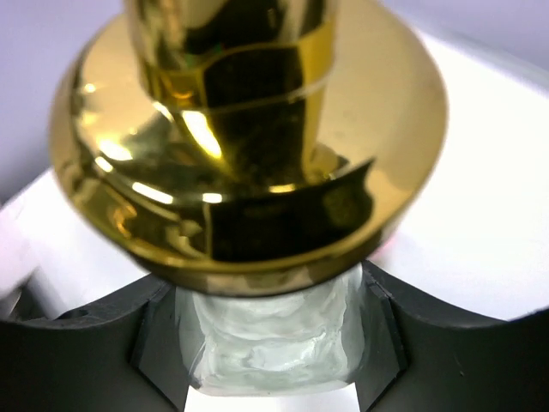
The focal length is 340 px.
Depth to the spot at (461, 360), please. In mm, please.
51 millimetres from the camera.
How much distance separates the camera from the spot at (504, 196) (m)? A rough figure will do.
Somewhere near 0.44 metres.
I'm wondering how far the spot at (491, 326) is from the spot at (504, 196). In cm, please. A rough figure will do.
That's roughly 48 centimetres.
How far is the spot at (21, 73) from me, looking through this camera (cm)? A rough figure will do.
Roughly 49 centimetres from the viewpoint.
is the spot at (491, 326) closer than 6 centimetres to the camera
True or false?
true
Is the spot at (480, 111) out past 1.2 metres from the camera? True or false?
false
